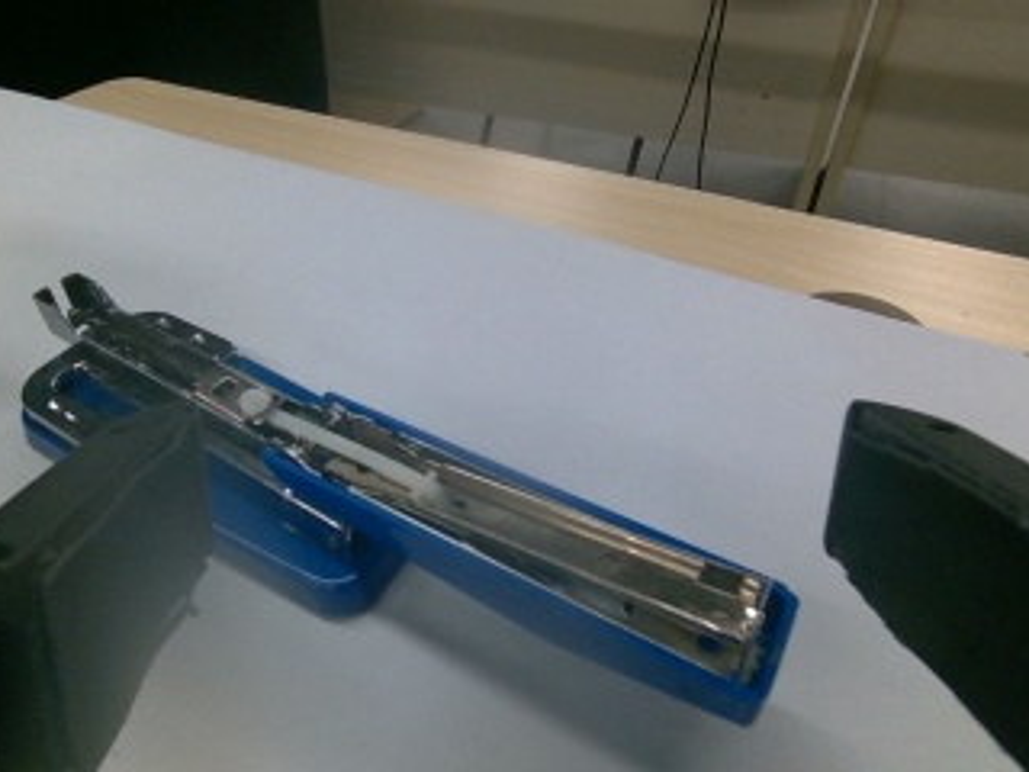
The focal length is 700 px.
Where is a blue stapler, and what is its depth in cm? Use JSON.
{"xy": [348, 496], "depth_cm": 15.1}
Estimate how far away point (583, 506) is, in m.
0.142
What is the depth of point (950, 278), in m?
0.287
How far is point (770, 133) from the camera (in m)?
1.251
